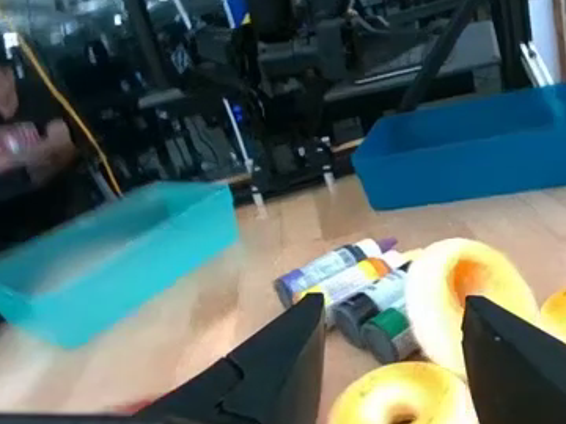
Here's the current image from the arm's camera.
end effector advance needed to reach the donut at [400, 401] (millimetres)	146
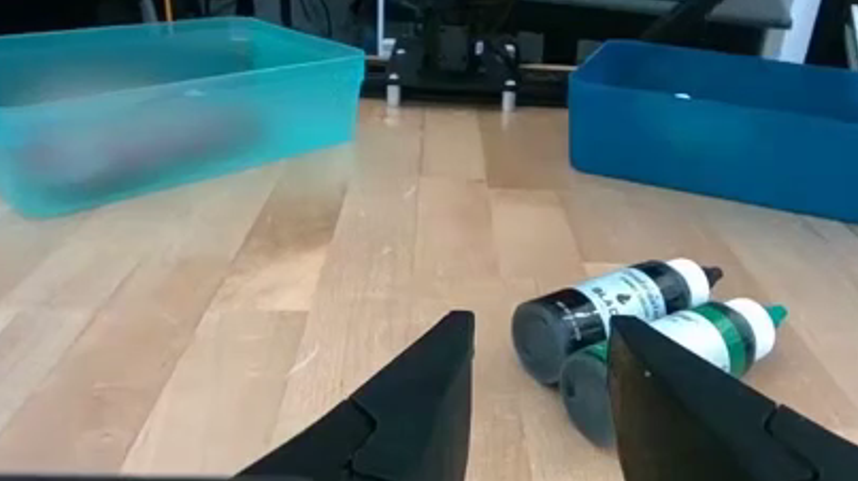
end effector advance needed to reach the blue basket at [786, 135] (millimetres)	346
